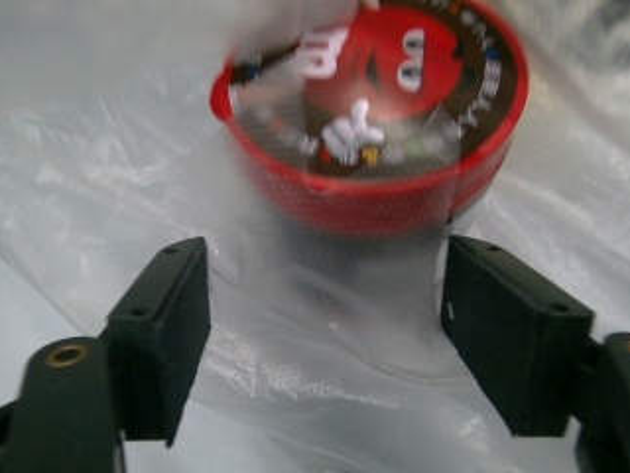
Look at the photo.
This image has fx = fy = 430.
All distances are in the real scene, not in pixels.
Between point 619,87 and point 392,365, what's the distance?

About 14.3 centimetres

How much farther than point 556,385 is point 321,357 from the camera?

About 6.4 centimetres

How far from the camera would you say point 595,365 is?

About 6.6 centimetres

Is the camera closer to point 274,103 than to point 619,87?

Yes

